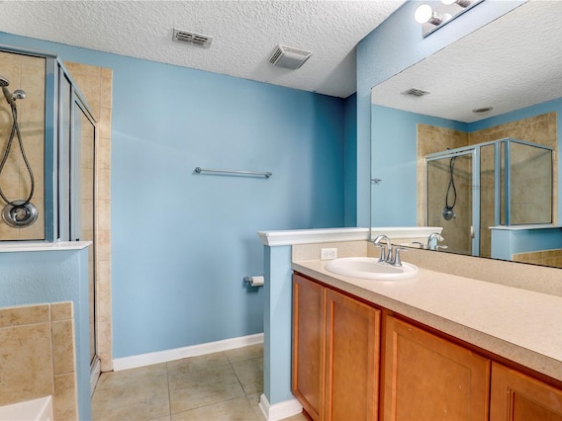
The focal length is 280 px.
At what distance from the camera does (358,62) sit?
1970mm

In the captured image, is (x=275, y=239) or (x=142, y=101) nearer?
(x=275, y=239)

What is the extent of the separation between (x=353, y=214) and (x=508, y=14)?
6.17ft

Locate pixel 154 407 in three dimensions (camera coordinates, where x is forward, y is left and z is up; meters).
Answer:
(1.71, 0.75, -1.19)

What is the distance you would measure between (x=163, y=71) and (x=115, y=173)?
887 mm

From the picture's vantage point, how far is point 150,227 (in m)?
2.22

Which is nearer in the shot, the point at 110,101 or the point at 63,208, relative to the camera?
the point at 63,208

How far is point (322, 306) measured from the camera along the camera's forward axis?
52.7 inches

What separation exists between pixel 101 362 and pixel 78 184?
1328mm

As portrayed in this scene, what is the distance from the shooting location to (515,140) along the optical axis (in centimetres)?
109

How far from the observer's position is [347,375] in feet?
3.81

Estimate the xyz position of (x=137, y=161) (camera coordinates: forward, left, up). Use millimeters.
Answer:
(2191, 1099, 376)

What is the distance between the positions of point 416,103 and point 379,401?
1492 mm

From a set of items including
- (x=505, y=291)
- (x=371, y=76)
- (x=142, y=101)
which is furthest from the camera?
(x=142, y=101)

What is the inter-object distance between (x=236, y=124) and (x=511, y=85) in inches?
75.6

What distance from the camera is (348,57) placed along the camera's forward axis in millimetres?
2121

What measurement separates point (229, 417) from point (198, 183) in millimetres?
1646

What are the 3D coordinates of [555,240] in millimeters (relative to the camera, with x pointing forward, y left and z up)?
(964, -1001, -110)

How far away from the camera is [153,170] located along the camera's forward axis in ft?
7.32

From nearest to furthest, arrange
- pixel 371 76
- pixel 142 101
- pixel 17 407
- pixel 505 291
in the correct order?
1. pixel 505 291
2. pixel 17 407
3. pixel 371 76
4. pixel 142 101

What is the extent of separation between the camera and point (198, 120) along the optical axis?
7.71 ft

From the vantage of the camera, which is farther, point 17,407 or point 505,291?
point 17,407

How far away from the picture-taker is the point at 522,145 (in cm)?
106
